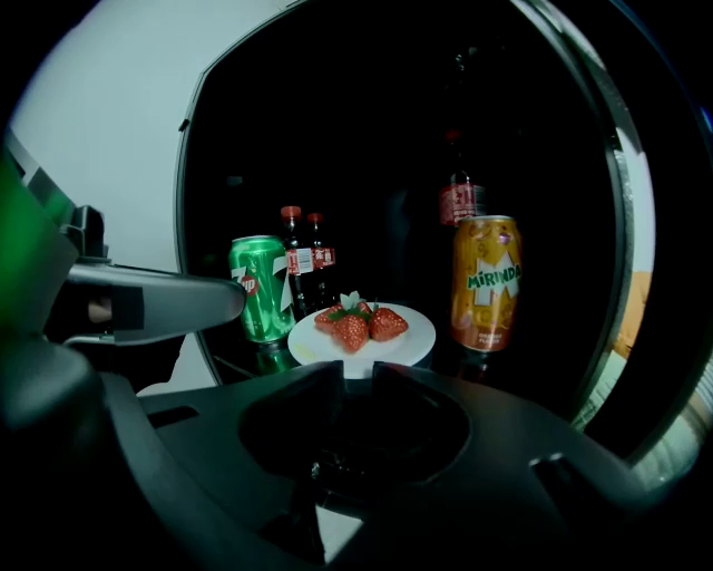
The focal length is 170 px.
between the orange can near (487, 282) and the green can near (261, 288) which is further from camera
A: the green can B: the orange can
A

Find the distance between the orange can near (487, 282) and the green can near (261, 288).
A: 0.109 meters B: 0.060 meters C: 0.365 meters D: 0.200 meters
D

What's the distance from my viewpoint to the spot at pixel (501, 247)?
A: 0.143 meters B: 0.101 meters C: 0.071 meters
B

